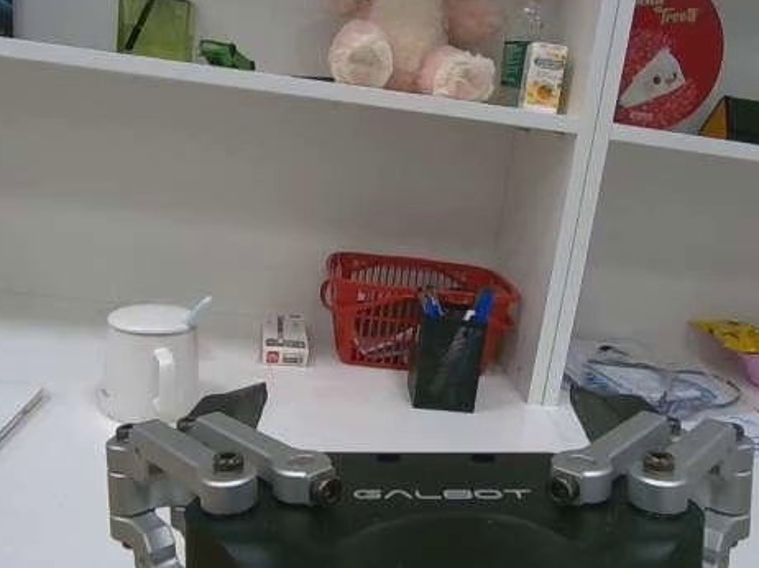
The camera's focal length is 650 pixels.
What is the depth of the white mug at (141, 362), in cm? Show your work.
True size ≈ 8.4 cm
Opposite edges: (105, 362), (197, 362)
Size in the image = 197 - 105 = 92 px
Distance = focal length · true size / size in the image = 650 · 8.4 / 92 = 59.3 cm
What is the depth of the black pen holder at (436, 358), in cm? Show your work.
True size ≈ 7.9 cm
Opposite edges: (410, 354), (480, 365)
Size in the image = √((480 - 410)² + (365 - 354)²) = 71 px
Distance = focal length · true size / size in the image = 650 · 7.9 / 71 = 72.3 cm
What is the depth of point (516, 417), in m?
0.737
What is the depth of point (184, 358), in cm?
61.4
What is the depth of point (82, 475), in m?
0.517
